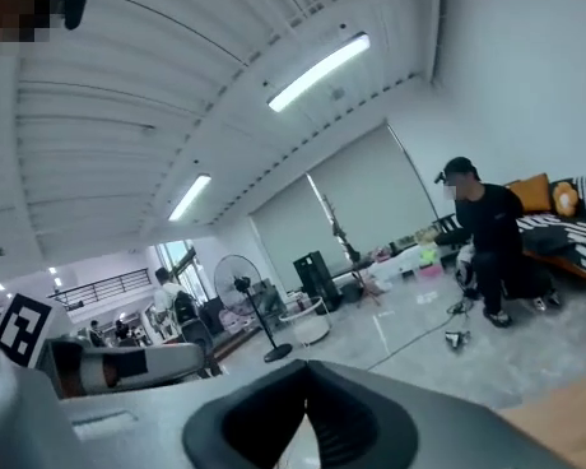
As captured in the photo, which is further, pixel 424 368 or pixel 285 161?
pixel 285 161

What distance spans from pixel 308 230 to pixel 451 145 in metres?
2.897

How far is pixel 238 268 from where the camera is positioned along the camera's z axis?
96.54 inches

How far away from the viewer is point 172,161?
2.408 meters

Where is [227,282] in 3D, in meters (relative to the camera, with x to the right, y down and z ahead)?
(-0.829, 0.578, 2.304)

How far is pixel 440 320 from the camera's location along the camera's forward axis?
1240mm

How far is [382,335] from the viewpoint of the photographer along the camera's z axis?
152.1 centimetres

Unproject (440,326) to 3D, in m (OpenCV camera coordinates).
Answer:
(1.182, 0.702, 1.167)

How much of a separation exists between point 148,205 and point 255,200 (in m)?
2.135

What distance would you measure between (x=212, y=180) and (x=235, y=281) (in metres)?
1.922

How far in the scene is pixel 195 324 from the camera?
6.820 feet

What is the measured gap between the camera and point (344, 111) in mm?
2959

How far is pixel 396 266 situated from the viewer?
109.52 inches

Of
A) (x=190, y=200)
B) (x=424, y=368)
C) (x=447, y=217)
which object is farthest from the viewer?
(x=190, y=200)

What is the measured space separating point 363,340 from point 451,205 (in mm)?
2428

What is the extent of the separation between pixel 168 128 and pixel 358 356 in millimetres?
3039

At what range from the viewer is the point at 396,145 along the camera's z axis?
9.467 ft

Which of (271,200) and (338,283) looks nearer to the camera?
(338,283)

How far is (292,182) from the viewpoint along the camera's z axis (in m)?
3.970

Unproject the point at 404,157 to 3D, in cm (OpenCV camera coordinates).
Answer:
(178.7, -133.0, 284.3)

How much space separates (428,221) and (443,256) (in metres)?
0.680

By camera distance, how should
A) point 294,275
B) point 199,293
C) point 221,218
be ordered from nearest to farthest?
1. point 294,275
2. point 221,218
3. point 199,293

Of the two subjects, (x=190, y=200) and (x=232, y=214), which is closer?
(x=190, y=200)
